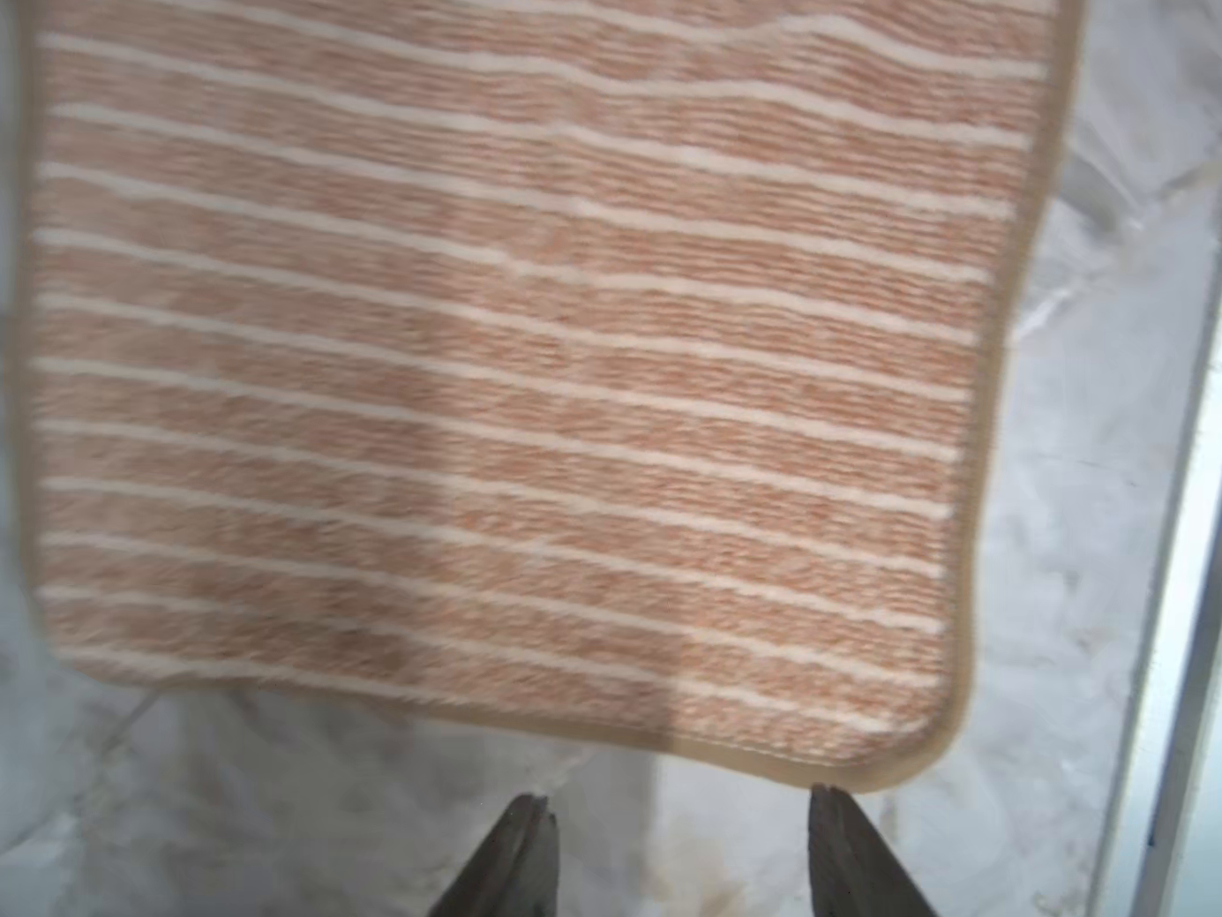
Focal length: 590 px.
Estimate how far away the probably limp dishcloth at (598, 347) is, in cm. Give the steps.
Real size: about 23.8 cm
Edge pixels: (20, 328), (999, 361)
Size in the image = sqrt((999 - 20)^2 + (361 - 328)^2) = 980 px
Distance from the camera = focal length * real size / size in the image = 590 * 23.8 / 980 = 14.3 cm
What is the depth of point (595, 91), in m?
0.138
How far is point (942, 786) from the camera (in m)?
0.159
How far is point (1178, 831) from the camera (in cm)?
16.1
